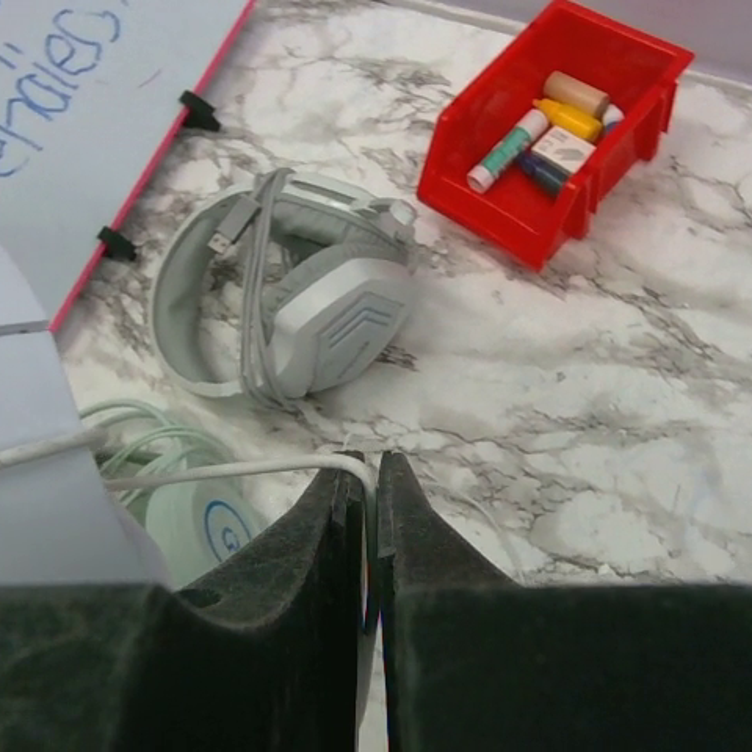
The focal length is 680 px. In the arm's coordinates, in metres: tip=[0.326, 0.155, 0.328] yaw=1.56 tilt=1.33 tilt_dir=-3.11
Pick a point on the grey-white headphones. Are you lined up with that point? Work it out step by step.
Grey-white headphones: at (321, 321)
Going straight down, the gripper lands at: (481, 623)
Gap right in the picture ≈ -0.083 m
Gap up in the picture ≈ 0.173 m
Picture right, in the arm's axes = (cos(yaw), sin(yaw)) = (cos(1.56), sin(1.56)) = (0.011, 1.000)
Picture up, in the arm's axes = (-sin(yaw), cos(yaw)) = (-1.000, 0.011)
Move = gap right * picture right + gap up * picture up = -0.083 * (0.011, 1.000) + 0.173 * (-1.000, 0.011) = (-0.174, -0.081) m
Target = tip + move = (0.326, 0.155) + (-0.174, -0.081) = (0.152, 0.074) m
Length of the move = sqrt((-0.174)^2 + (-0.081)^2) = 0.192 m
Lined up (within 0.02 m)? 0.192 >= 0.02, so no
